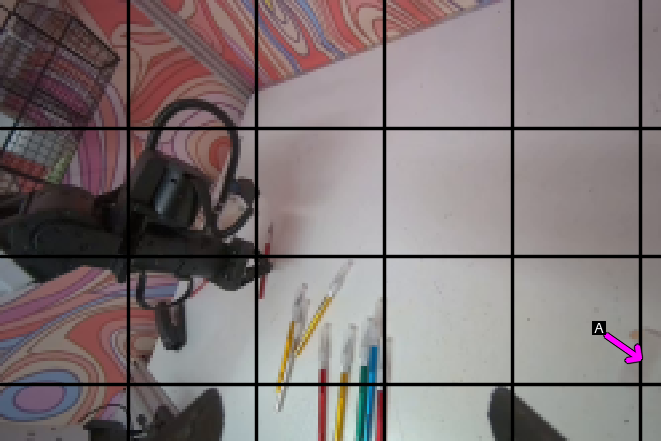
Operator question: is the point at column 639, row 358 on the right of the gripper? yes
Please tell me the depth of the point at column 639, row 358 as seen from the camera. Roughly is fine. 21cm
